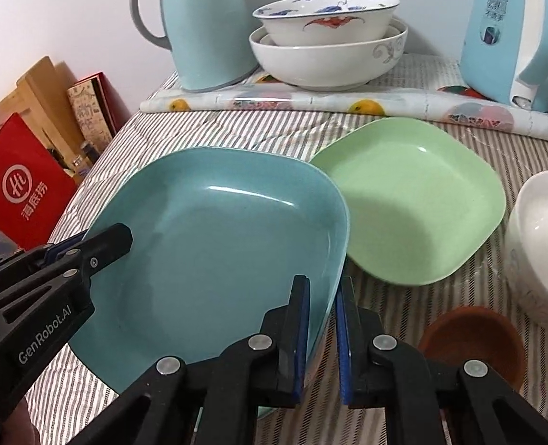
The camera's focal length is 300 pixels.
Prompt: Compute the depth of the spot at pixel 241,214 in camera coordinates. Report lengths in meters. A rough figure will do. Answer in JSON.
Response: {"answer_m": 0.18}

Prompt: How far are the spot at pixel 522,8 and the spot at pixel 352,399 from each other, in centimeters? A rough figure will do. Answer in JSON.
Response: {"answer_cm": 36}

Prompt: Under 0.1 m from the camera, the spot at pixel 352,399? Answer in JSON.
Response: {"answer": true}

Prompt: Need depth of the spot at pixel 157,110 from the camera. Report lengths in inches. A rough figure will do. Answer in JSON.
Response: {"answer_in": 15}

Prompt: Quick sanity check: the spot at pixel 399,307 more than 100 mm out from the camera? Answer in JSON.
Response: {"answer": true}

